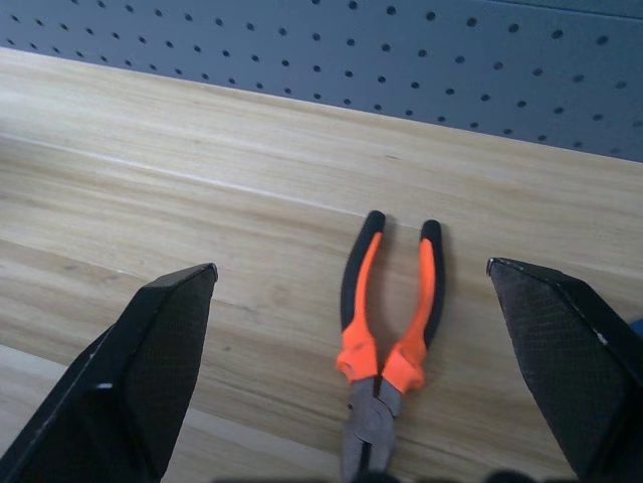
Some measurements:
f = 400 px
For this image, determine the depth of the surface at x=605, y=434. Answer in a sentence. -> From the lens, the surface at x=605, y=434 is about 6.4 cm away.
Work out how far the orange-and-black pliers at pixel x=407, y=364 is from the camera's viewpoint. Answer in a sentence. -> By my estimate, the orange-and-black pliers at pixel x=407, y=364 are 17.5 cm from the camera.
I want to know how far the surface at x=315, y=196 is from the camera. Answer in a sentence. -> The surface at x=315, y=196 appears at a camera distance of 25.4 cm.
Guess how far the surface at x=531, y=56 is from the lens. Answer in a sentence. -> Looking through the camera, the surface at x=531, y=56 is about 23.1 cm away.
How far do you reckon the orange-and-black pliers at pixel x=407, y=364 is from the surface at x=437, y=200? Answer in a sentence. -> The surface at x=437, y=200 lies at a distance from the orange-and-black pliers at pixel x=407, y=364 of about 11.6 cm.
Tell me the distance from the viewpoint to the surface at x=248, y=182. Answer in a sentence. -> The distance from the camera to the surface at x=248, y=182 comes out to 26.0 cm.
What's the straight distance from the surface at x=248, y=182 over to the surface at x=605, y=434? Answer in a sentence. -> The straight-line distance between the surface at x=248, y=182 and the surface at x=605, y=434 is 22.8 cm.
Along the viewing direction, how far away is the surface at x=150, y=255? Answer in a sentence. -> The surface at x=150, y=255 has a depth from the camera of 23.2 cm.
